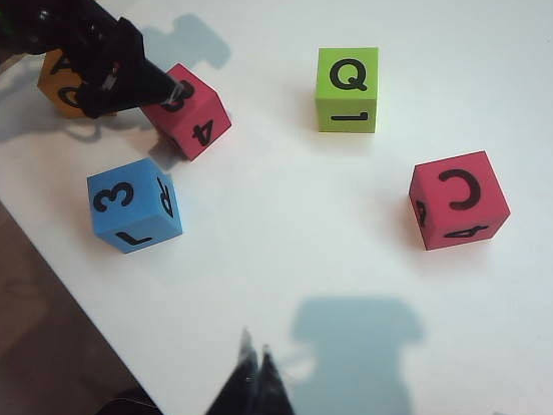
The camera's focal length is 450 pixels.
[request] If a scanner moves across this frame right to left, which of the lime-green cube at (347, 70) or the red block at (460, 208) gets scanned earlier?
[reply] the red block
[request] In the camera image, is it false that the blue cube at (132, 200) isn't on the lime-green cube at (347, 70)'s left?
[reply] yes
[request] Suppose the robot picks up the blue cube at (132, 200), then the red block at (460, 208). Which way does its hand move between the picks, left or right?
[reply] right
